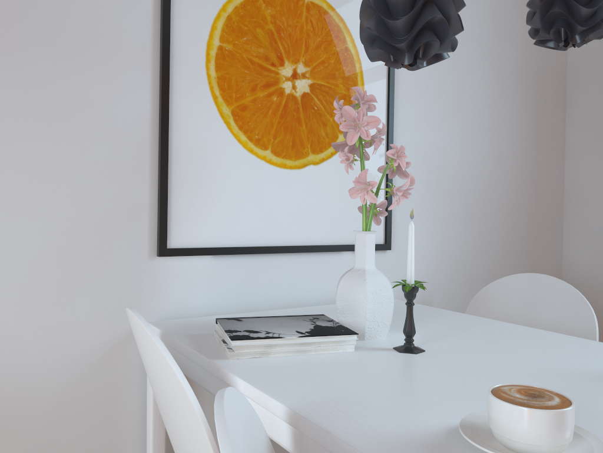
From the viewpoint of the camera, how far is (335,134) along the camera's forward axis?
1631 mm

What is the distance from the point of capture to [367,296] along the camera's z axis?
1141mm

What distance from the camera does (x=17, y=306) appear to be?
1.18 m

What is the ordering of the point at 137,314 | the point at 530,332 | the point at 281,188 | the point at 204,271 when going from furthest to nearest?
the point at 281,188 → the point at 204,271 → the point at 530,332 → the point at 137,314

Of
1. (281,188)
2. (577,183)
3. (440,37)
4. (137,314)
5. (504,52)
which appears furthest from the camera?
(577,183)

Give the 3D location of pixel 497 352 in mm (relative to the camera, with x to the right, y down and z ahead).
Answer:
(435, 270, 1072)

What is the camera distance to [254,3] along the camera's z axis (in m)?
1.47

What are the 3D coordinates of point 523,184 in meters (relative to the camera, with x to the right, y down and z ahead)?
(0.98, -0.15, 2.16)

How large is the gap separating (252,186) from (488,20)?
124cm

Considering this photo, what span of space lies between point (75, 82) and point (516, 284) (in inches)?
57.4

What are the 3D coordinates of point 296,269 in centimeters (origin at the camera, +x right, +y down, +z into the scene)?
(3, 15, 158)

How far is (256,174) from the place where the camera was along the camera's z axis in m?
1.48

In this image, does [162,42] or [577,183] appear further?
[577,183]

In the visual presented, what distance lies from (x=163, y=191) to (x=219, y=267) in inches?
10.3

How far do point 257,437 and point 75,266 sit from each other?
2.56 ft

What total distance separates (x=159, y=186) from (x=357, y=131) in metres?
0.52

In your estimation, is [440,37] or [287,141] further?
[287,141]

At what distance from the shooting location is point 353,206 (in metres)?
1.67

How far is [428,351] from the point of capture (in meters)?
1.07

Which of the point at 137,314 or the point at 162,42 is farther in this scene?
the point at 162,42

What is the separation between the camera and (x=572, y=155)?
2.29 m

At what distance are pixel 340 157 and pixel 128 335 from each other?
0.69 metres

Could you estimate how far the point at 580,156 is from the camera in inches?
89.1
